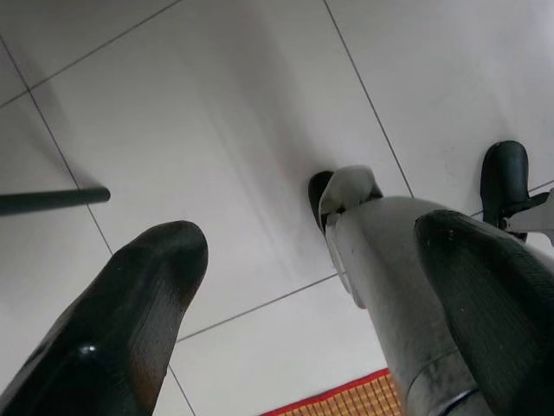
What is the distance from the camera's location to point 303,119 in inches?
23.56

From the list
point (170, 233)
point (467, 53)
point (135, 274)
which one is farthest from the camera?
point (467, 53)

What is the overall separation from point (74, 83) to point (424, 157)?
62.7cm

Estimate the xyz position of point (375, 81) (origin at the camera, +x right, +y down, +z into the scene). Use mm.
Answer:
(158, -209, 583)

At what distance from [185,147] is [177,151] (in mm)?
17

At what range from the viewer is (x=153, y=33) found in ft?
1.954

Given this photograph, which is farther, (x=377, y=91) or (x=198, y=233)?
(x=377, y=91)

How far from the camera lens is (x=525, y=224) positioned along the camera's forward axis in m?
0.543

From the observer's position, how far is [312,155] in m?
0.605

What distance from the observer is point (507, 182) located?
578 millimetres

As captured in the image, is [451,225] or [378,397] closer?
[451,225]

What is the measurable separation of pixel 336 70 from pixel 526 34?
301 millimetres

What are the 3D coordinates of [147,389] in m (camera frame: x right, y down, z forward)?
(-0.026, 0.035, 0.067)

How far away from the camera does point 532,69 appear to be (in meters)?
0.558

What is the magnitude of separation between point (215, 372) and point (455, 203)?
0.548m

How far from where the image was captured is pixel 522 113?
22.34 inches

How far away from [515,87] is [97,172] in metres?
0.735

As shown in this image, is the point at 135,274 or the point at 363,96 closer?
the point at 135,274

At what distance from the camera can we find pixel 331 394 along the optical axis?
2.250 ft

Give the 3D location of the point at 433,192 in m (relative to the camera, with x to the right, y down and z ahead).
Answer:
(0.261, -0.024, 0.597)

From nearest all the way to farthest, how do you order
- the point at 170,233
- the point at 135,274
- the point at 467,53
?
1. the point at 135,274
2. the point at 170,233
3. the point at 467,53

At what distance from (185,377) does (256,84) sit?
0.579 meters

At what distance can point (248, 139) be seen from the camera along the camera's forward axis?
0.612 metres
